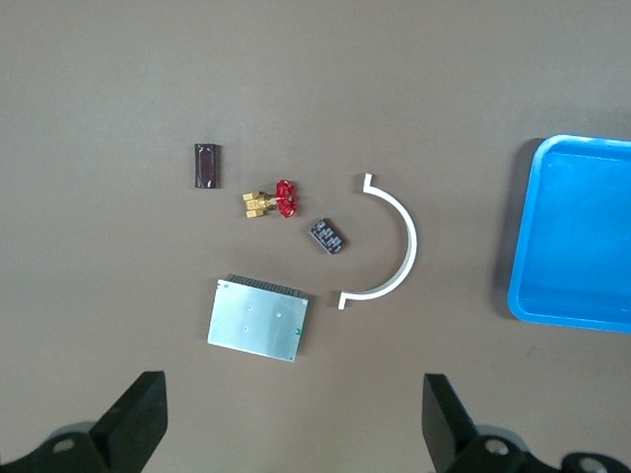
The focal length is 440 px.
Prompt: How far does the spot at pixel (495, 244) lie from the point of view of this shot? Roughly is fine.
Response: 0.63 m

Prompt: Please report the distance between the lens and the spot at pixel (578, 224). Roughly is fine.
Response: 0.62 m

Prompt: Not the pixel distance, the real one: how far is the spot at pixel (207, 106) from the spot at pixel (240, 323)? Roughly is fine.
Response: 0.31 m

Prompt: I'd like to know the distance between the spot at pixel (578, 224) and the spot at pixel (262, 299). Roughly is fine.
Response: 0.46 m

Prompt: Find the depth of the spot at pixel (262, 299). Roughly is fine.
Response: 0.62 m

